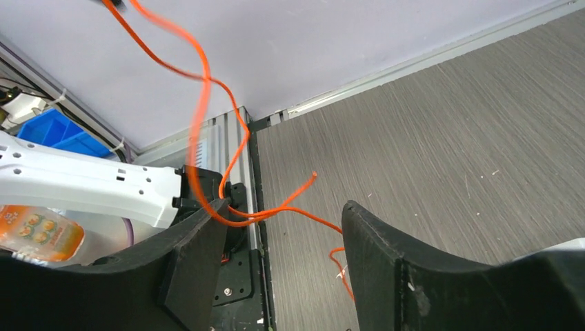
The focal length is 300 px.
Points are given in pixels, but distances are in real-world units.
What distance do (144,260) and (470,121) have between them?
50.0 centimetres

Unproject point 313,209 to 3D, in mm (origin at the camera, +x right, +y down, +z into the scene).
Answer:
(38, 63, 462)

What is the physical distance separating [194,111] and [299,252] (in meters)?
0.41

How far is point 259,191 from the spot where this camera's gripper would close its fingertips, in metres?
0.38

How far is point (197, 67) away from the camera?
585 mm

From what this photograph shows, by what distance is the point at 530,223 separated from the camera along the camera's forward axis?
348mm

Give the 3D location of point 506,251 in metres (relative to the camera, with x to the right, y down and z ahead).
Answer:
(0.252, 0.095, 0.341)

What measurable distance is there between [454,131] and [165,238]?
469mm

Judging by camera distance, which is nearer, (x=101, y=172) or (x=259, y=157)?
(x=101, y=172)

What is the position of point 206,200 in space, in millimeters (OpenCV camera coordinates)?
(-100, 38, 364)

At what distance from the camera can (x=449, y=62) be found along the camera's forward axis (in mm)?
533

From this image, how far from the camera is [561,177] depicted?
36.4cm

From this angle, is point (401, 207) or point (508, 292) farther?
point (401, 207)

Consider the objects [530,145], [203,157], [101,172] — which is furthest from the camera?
[203,157]

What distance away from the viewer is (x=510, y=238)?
347mm

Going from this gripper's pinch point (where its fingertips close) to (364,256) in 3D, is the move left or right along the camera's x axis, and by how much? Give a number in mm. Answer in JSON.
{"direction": "right", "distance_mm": 29}

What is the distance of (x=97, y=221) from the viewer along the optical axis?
0.62 m

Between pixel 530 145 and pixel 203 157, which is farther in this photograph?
pixel 203 157

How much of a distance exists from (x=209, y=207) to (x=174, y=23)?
50.2 cm

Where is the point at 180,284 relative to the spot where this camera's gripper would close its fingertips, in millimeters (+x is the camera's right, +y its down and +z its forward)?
(-28, 15, -65)

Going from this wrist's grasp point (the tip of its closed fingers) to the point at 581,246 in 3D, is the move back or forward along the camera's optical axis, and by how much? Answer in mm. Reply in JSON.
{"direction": "forward", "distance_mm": 105}

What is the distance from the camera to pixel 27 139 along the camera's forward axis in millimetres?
835

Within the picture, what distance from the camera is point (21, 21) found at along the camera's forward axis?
475 mm

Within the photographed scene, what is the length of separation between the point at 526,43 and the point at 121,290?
66.0cm

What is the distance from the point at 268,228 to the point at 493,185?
321 mm

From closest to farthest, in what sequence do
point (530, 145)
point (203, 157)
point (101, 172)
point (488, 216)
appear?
point (101, 172) < point (488, 216) < point (530, 145) < point (203, 157)

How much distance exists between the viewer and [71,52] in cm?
52.5
